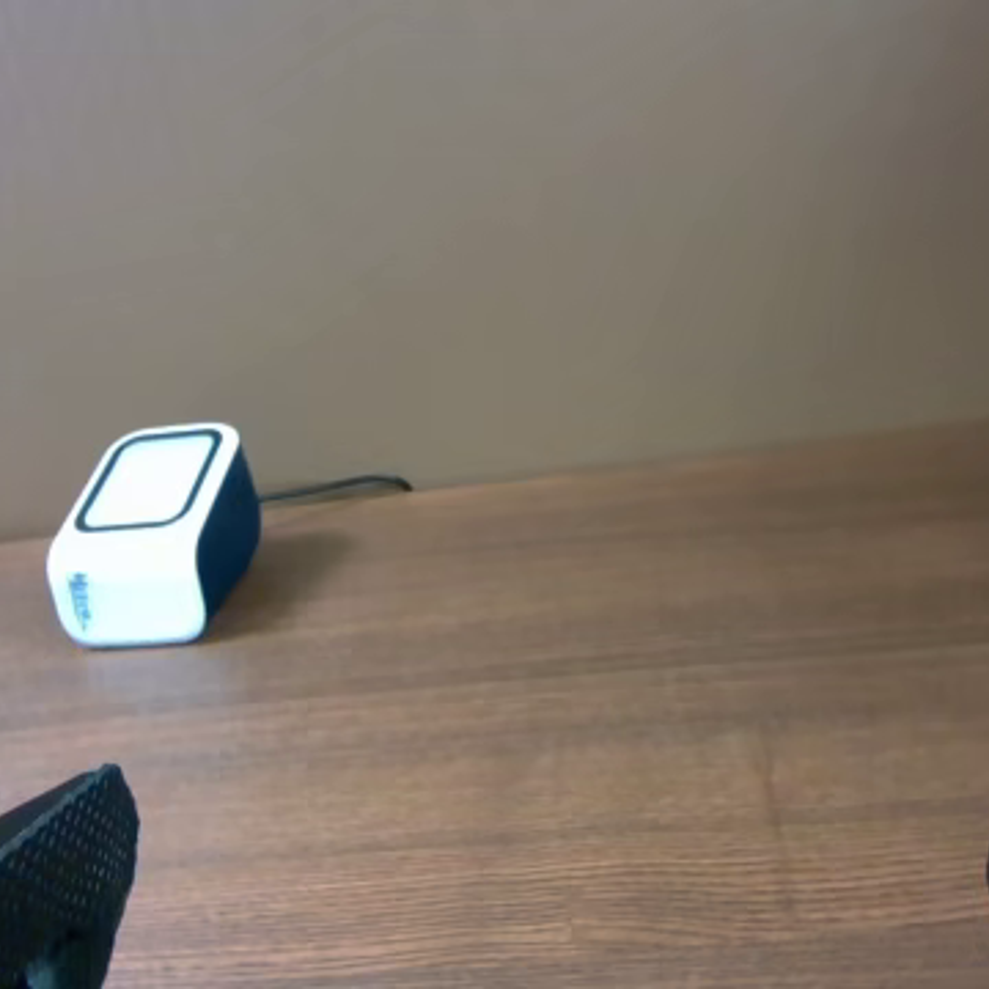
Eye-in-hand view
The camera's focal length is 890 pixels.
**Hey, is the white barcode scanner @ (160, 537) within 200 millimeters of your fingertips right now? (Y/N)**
N

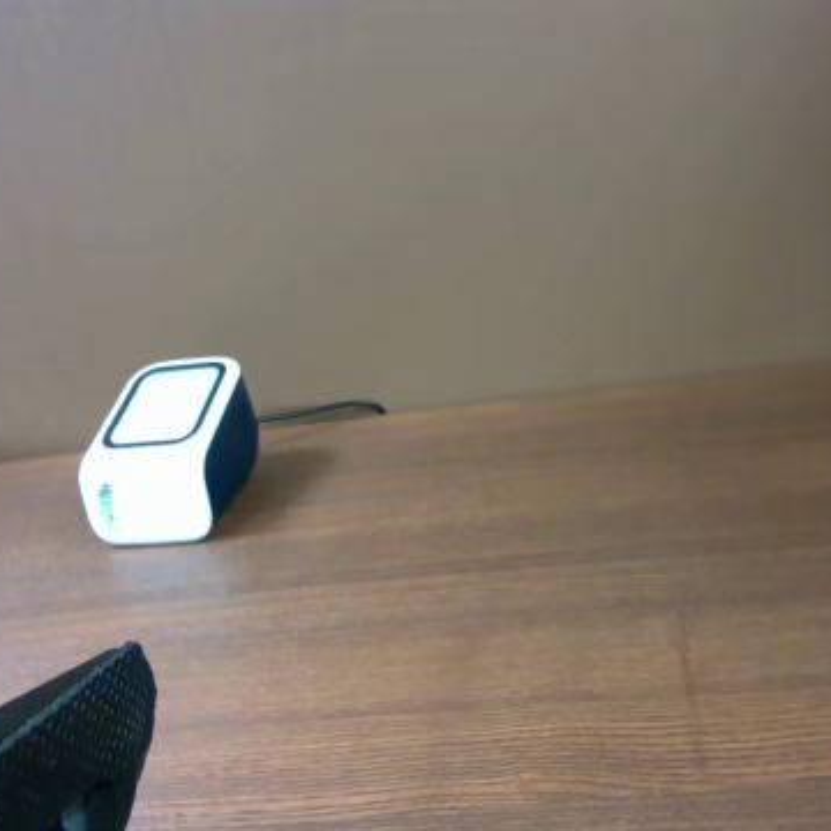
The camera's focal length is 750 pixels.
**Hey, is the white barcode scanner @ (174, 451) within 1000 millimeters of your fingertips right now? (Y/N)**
Y

